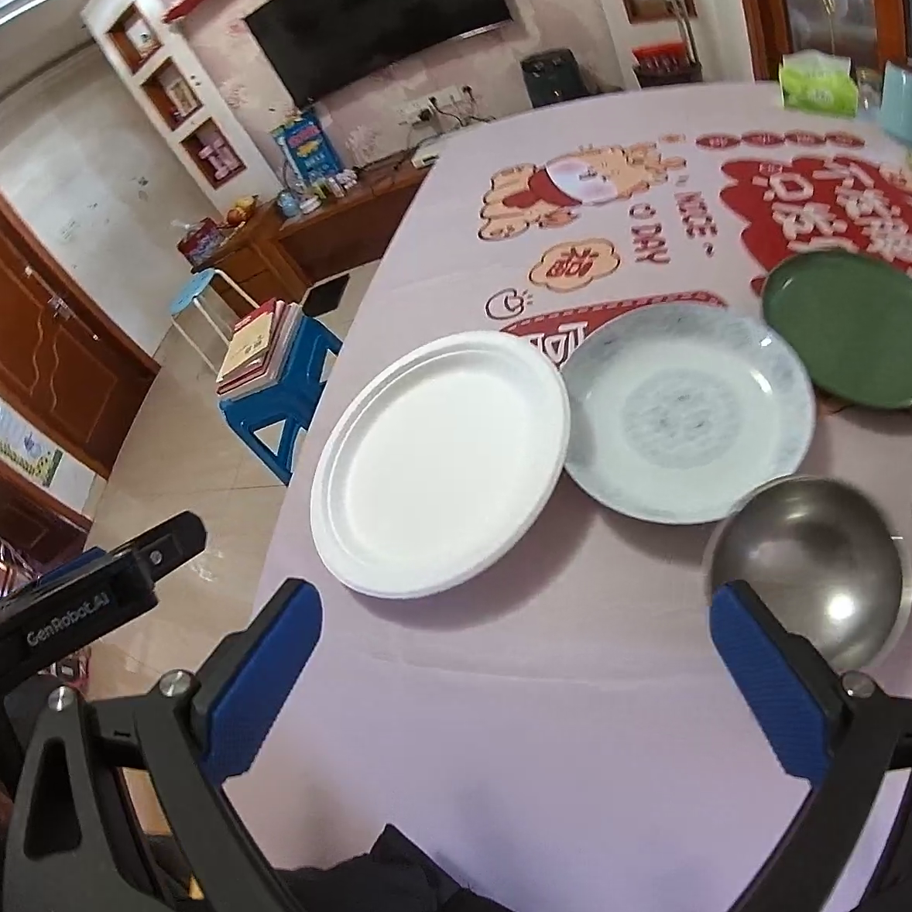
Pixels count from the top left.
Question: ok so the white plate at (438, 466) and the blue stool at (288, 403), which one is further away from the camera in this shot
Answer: blue stool

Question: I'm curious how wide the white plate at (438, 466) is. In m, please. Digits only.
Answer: 0.225

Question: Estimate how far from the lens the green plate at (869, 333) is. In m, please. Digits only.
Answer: 0.293

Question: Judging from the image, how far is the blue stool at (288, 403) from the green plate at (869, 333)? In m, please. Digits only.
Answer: 1.110

